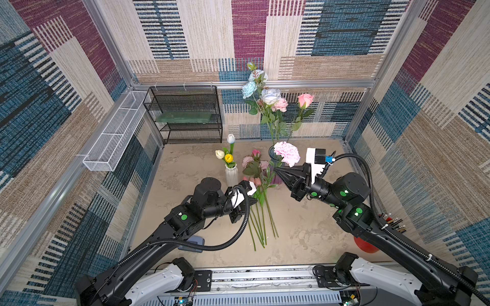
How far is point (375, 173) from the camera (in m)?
1.009
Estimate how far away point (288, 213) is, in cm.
93.2
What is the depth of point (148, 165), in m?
1.118
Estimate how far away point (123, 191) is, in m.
0.890
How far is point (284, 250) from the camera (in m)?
0.821
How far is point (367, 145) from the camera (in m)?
1.071
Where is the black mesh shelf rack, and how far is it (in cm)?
(191, 114), 108.7 cm
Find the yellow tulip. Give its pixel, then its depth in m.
(229, 158), 0.737 m
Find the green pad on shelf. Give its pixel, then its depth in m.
(165, 116), 1.001 m
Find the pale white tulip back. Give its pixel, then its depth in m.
(231, 139), 0.814 m
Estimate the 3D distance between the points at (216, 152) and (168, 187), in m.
0.428
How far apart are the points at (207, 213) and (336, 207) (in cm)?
36.1
